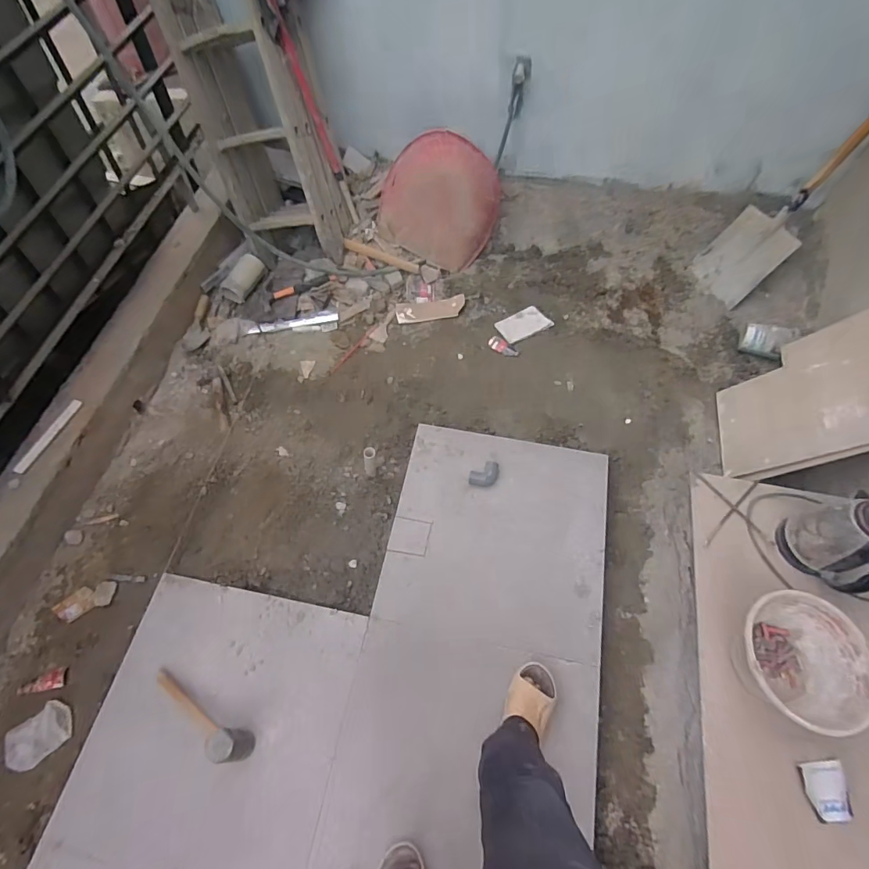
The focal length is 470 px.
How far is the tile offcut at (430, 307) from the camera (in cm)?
175.3
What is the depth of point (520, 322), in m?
1.716
